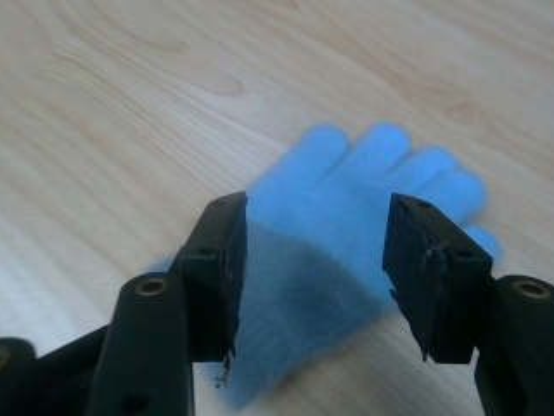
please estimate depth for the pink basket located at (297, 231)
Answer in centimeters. Not in frame.
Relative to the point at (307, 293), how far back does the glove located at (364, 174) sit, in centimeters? 2.4 centimetres.
